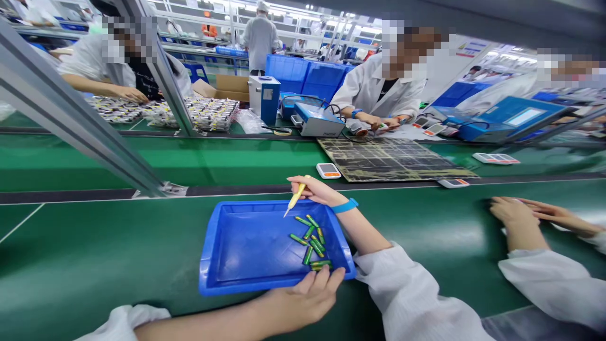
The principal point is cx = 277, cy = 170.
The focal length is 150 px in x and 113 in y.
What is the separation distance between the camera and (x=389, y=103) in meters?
0.937

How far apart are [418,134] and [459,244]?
2.742 ft

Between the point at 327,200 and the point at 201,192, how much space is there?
0.333 m

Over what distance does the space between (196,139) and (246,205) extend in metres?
0.477

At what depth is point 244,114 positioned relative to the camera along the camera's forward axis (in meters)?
0.704

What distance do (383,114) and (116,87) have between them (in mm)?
1469

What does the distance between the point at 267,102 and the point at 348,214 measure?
2.108 ft

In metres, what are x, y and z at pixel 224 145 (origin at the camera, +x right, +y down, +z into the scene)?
(-0.257, -0.164, 0.722)

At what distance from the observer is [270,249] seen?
0.315 meters

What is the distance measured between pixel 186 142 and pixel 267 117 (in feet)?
1.282

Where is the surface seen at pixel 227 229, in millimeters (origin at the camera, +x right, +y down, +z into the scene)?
(-114, 176, 341)

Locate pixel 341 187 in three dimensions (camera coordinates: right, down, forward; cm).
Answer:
(20.4, 6.7, 47.4)

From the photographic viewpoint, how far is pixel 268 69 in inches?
77.00

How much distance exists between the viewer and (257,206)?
1.163ft

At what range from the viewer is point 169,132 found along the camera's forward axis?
63.6 cm

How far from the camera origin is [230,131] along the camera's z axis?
636mm

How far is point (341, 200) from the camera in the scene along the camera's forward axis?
313 millimetres

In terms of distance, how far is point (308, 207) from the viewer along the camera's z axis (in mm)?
391
